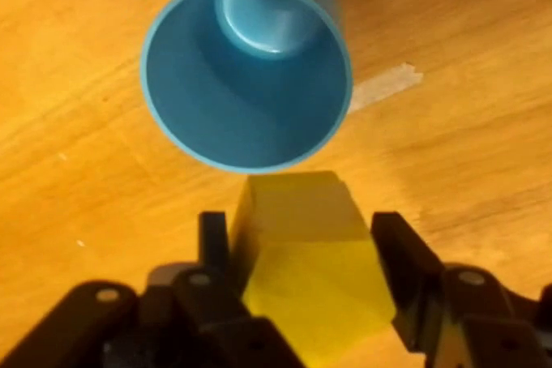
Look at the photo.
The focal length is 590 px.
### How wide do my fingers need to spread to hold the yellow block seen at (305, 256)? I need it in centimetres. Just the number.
3.1

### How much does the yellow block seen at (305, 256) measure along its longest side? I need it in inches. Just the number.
1.9

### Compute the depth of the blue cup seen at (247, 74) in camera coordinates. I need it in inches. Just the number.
10.7

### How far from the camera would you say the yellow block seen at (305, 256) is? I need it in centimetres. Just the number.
13.5

